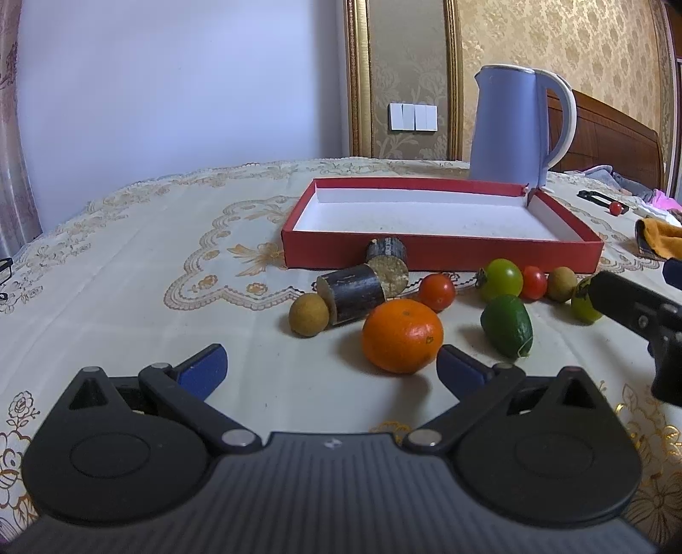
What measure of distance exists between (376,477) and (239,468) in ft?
0.085

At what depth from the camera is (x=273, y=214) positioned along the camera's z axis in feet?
1.302

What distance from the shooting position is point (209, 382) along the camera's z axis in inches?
4.70

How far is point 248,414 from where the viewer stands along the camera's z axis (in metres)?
0.144

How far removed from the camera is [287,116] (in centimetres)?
93.6

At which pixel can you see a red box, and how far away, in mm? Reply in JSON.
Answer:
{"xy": [443, 252], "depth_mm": 248}

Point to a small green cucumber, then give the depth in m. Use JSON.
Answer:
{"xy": [507, 326], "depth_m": 0.166}

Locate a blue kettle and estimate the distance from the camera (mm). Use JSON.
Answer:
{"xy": [514, 127], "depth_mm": 426}

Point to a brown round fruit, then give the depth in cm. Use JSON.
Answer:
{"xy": [308, 316], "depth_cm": 18.9}

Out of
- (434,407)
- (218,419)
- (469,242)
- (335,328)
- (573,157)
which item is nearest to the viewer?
(218,419)

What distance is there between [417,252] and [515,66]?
0.424 metres

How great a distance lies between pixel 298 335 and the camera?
199mm

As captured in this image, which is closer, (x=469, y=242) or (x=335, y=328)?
(x=335, y=328)

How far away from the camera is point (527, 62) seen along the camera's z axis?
0.936 meters

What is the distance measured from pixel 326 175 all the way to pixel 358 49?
21.09 inches

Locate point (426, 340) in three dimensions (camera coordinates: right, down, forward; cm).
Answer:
(4.8, 3.6, 15.6)

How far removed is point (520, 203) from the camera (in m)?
0.396

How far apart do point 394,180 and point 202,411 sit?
388mm

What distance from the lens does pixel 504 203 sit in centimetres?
39.9

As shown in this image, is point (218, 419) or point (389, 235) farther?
point (389, 235)

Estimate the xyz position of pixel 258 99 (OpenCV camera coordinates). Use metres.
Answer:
(-0.238, -0.543, 0.890)
